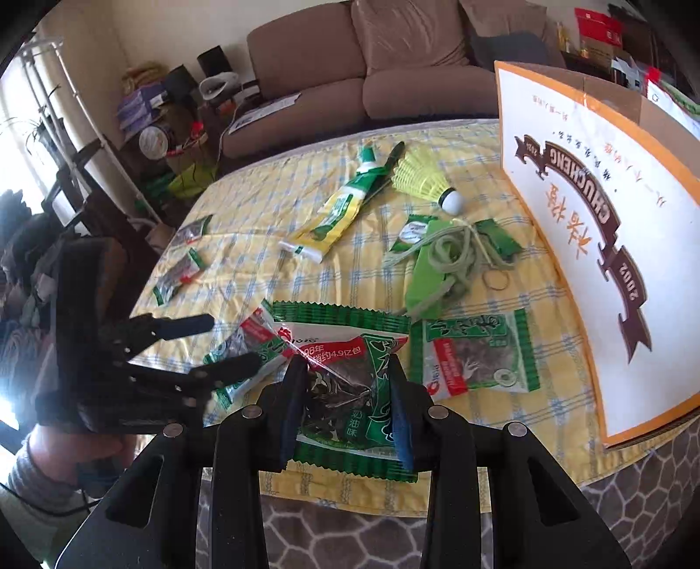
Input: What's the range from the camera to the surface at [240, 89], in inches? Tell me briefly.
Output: The surface at [240, 89] sits 38.5 inches from the camera.
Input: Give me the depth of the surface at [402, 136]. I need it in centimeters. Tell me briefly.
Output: The distance from the camera to the surface at [402, 136] is 40.8 centimeters.
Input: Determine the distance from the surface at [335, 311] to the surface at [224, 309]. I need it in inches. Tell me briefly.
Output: The real-world distance between the surface at [335, 311] and the surface at [224, 309] is approximately 7.3 inches.
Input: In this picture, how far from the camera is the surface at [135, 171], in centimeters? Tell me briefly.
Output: The surface at [135, 171] has a depth from the camera of 122.8 centimeters.
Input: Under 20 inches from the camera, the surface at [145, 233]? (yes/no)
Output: no
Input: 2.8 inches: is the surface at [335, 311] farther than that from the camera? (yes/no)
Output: yes
